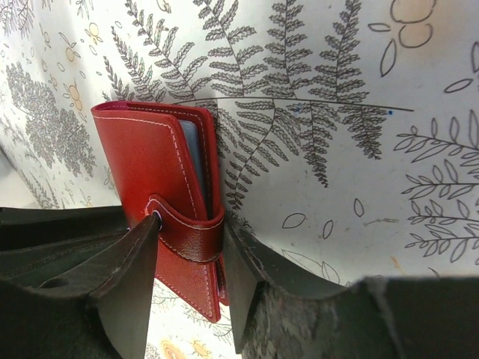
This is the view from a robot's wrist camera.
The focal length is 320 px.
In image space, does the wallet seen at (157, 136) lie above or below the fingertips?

above

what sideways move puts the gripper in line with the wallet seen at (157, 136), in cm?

1.3 cm to the left

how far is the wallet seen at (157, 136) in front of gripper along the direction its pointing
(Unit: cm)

1.4 cm

